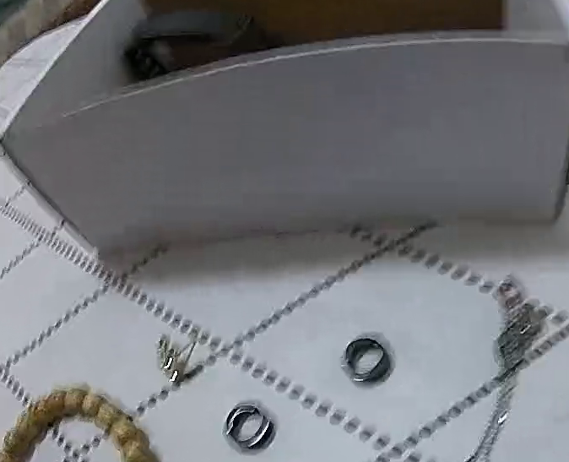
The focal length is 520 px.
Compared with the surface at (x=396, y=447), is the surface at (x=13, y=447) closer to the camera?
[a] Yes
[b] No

b

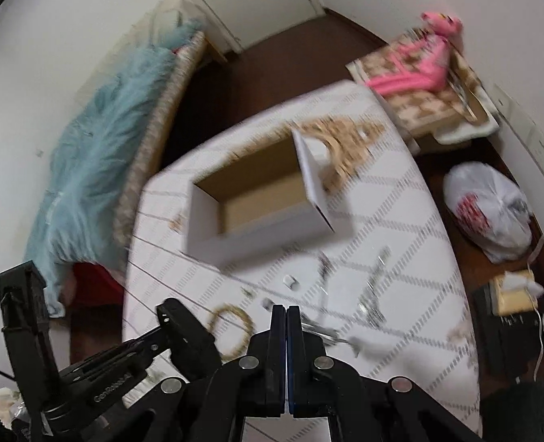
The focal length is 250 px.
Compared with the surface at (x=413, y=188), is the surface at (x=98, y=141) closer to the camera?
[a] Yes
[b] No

b

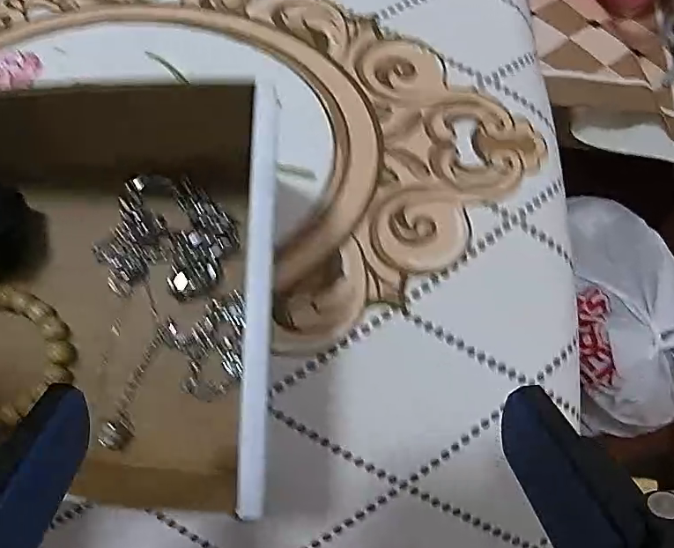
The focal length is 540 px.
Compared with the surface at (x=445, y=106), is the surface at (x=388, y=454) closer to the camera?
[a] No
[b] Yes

b

